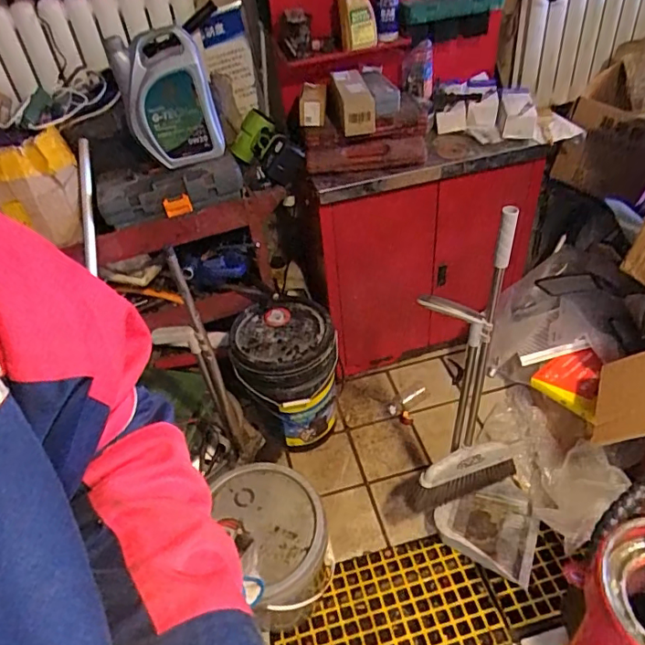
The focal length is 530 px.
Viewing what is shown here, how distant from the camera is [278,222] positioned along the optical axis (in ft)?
6.58

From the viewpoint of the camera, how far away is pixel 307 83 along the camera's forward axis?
1588 mm

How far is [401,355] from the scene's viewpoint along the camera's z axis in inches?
80.44

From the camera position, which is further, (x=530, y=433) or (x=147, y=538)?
(x=530, y=433)

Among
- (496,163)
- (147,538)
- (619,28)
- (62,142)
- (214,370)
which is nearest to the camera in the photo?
(147,538)

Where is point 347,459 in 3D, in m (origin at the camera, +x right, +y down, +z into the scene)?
(0.083, 0.457, 1.771)

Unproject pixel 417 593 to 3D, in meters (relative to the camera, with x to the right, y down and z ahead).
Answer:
(0.255, 0.730, 1.437)

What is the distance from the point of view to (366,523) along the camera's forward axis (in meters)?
1.58

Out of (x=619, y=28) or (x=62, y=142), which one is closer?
(x=62, y=142)

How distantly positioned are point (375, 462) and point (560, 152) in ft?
3.79

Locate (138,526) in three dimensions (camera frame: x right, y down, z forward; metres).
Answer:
(-0.111, 0.123, 0.321)

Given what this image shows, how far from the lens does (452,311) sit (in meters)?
1.03

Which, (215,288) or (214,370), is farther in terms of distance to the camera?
(215,288)

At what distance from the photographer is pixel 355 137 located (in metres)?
1.49

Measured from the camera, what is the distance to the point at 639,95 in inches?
67.78

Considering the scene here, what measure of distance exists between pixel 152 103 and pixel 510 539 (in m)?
1.49

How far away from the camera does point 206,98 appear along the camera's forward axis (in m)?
1.34

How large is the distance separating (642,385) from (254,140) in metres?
1.30

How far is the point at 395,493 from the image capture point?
1647 mm

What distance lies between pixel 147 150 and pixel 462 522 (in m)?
1.31

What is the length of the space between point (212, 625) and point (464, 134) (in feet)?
5.35

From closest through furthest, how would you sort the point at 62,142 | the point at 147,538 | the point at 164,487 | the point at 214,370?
1. the point at 147,538
2. the point at 164,487
3. the point at 214,370
4. the point at 62,142

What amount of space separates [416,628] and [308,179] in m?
1.24
